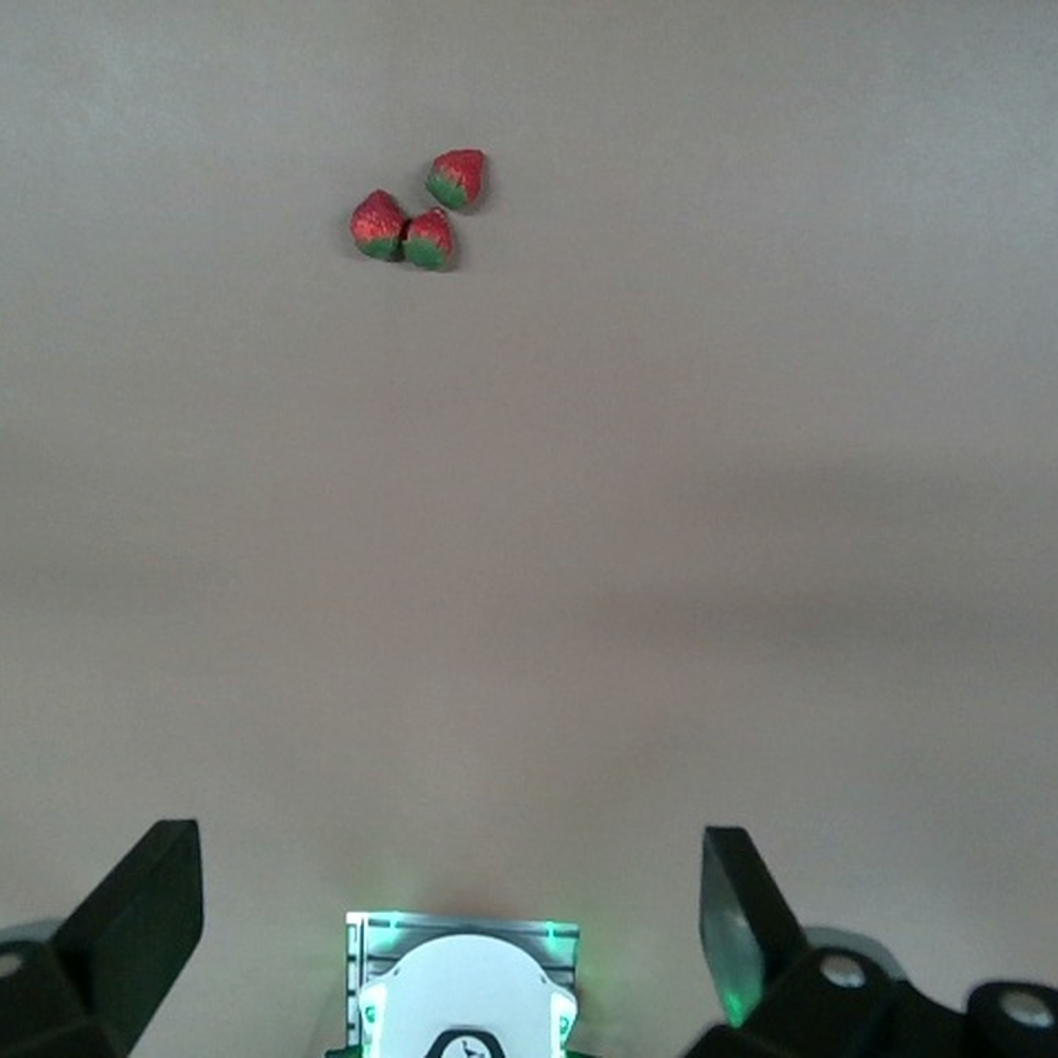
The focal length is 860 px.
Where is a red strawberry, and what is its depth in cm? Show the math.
Pixel: (455, 177)
Edge pixels: (455, 150), (455, 208)
Apparent size = 208 − 150 = 58 px
True size ≈ 3.3 cm
Distance = focal length × true size ÷ apparent size = 860 × 3.3 ÷ 58 = 48.9 cm
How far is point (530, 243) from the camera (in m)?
0.544
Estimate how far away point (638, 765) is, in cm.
66.8
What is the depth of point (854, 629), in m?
0.629
